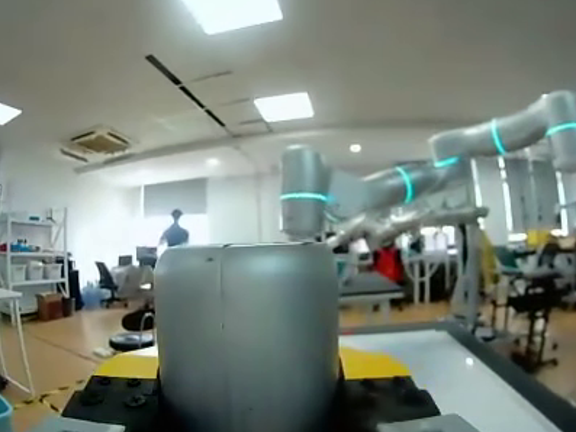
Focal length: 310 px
What distance separates the grey probe seen at x=248, y=409 from the camera? Tell me briefly.
=> Maybe 0.06m.
What distance separates pixel x=128, y=205 from the camera? Tell me briefly.
=> Maybe 5.43m.
What distance separates pixel x=121, y=192 from the camera? Tell me briefly.
=> Maybe 5.30m.
What distance separates pixel x=406, y=332 from the camera? Tell me briefly.
=> Maybe 0.74m.
